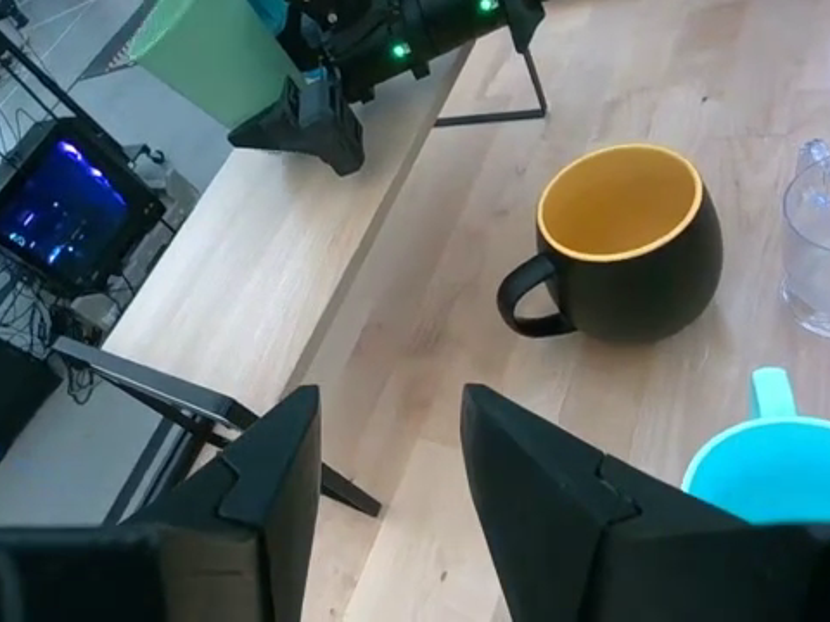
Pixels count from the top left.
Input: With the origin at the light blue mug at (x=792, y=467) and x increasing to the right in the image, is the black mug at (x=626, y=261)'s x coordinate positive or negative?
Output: negative
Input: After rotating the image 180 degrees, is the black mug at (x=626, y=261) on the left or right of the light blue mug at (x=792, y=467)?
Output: right
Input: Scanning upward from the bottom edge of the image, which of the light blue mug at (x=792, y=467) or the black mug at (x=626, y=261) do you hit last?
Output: the black mug
